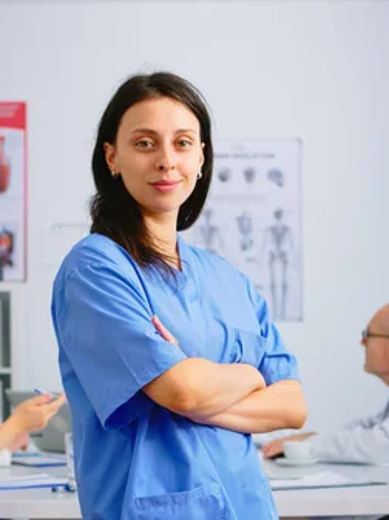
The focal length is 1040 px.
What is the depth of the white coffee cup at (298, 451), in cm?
308.2
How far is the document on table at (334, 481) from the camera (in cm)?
260.0
